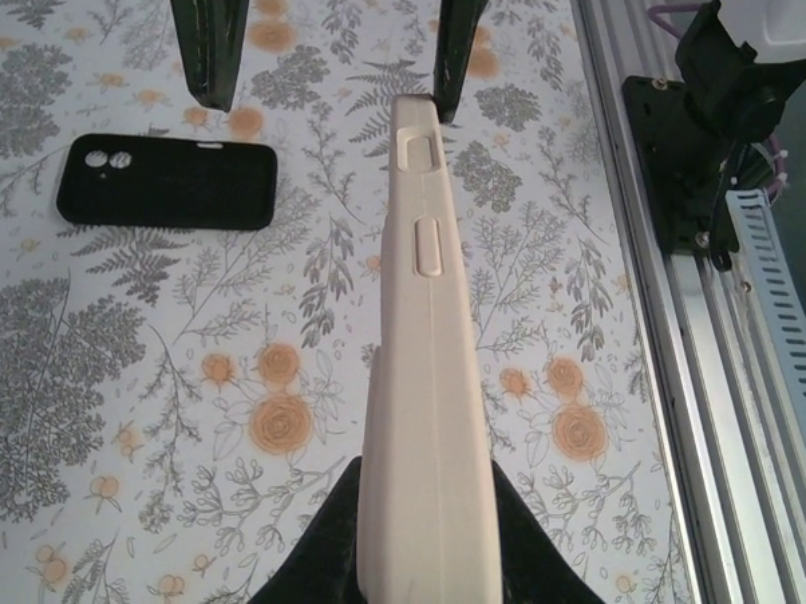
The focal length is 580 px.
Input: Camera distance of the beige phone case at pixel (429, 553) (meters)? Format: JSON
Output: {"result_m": 0.058}
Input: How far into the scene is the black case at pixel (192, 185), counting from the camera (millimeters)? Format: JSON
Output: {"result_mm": 436}
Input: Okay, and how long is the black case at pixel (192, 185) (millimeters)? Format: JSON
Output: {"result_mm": 154}
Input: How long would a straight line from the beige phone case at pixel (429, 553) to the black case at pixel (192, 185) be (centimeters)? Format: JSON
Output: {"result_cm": 42.6}
